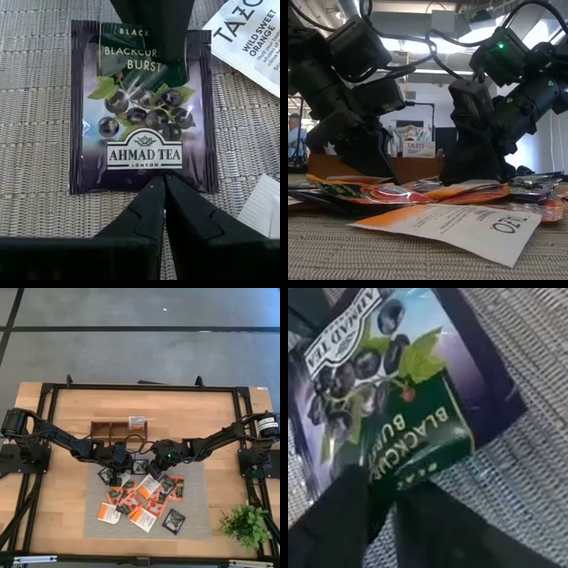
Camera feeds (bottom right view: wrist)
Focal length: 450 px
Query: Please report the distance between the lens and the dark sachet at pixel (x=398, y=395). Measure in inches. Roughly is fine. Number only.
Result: 5
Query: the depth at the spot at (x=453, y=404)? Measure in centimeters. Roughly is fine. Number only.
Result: 11
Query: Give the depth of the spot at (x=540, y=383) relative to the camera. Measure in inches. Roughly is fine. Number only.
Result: 4
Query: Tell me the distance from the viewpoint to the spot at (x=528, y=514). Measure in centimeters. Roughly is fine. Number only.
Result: 10
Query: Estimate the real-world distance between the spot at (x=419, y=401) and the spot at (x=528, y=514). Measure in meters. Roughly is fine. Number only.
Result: 0.04
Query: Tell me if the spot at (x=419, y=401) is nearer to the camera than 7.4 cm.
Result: no
